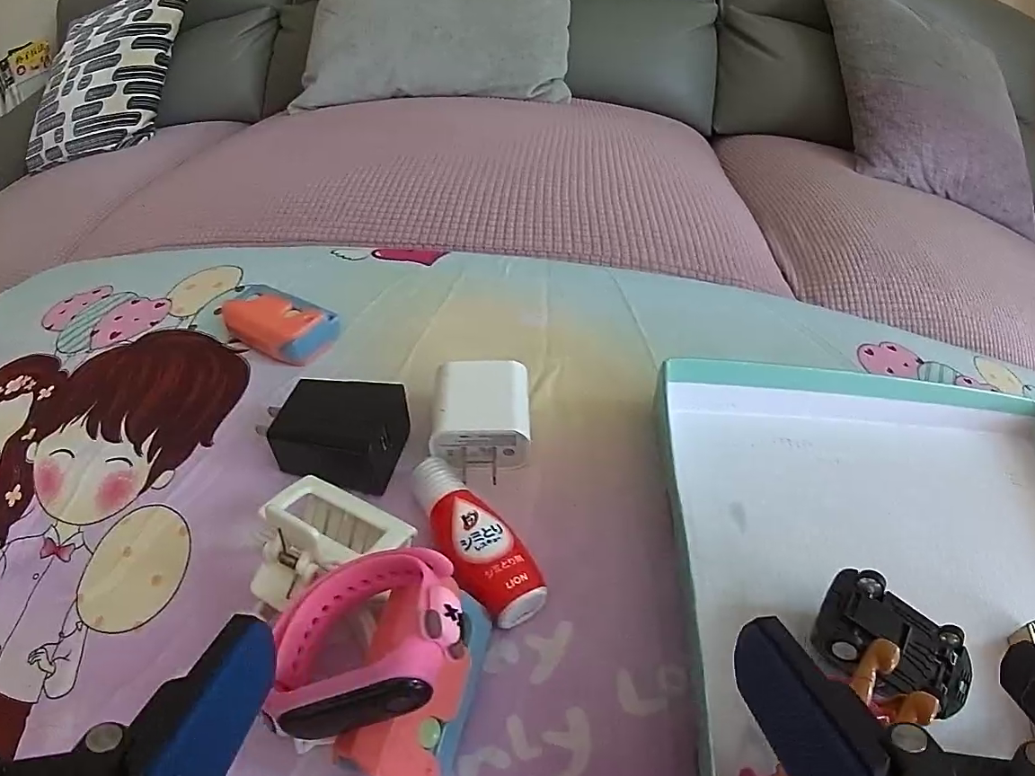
the depth move for the white charger to reach the pink watch, relative to the camera, is closer
If the robot picked up the cartoon-printed cloth seen at (47, 537), it would carry it to the black toy car by moving it to the right in the frame.
Horizontal move in the image needed to bring the cartoon-printed cloth seen at (47, 537) to the pink watch: right.
